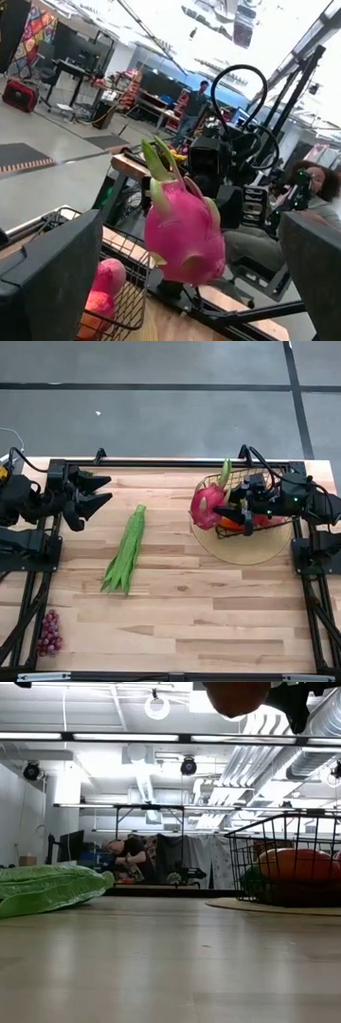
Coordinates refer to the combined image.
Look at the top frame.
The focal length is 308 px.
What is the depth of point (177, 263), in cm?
27.3
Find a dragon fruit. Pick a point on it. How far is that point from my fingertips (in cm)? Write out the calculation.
Where the fingertips would meet: pixel (198, 226), depth ≈ 11.0 cm
Dragon fruit: pixel (182, 232), depth ≈ 27.6 cm
Ahead = object depth - fingertip depth = 27.6 - 11.0 = 16.6 cm
Right of the fingertips ≈ 0.1 cm
Down from the fingertips ≈ 3.4 cm
Distance = √(ahead² + right² + down²) = √(16.6² + 0.1² + 3.4²) = 16.9 cm
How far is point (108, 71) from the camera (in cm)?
560.5
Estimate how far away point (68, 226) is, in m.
0.09
